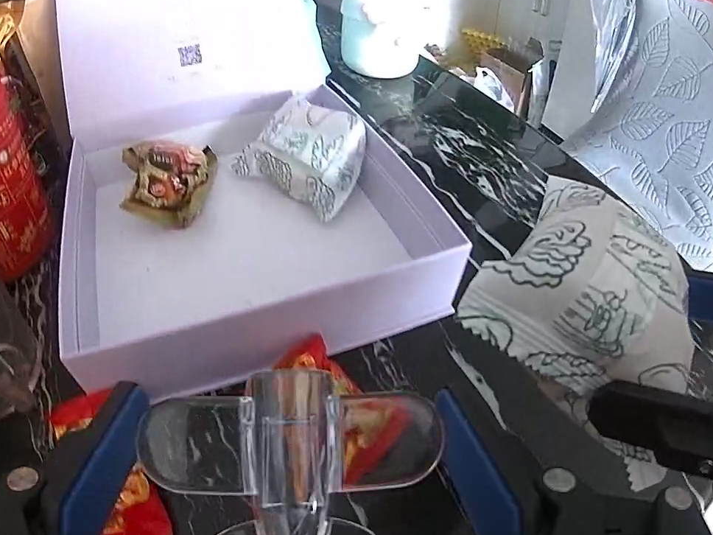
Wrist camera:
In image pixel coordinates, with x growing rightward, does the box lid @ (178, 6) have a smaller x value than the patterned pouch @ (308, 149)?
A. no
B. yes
B. yes
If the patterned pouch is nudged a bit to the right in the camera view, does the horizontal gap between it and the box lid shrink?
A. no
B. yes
A. no
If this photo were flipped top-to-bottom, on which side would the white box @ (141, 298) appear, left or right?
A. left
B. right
A. left
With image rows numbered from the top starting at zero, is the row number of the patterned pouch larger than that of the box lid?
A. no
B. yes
B. yes
